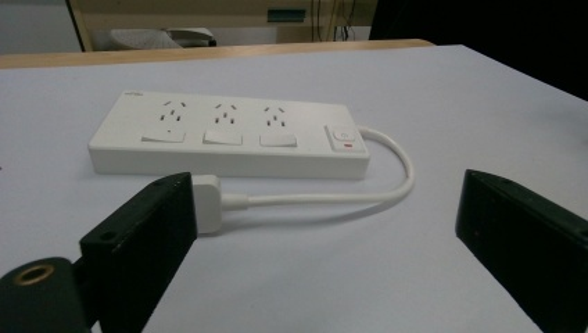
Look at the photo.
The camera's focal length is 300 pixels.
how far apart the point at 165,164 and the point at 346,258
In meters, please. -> 0.147 meters
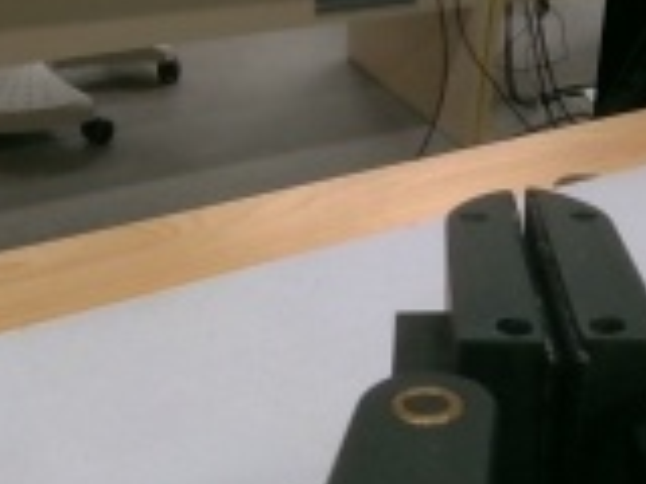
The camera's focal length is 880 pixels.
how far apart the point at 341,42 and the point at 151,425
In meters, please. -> 2.143 meters
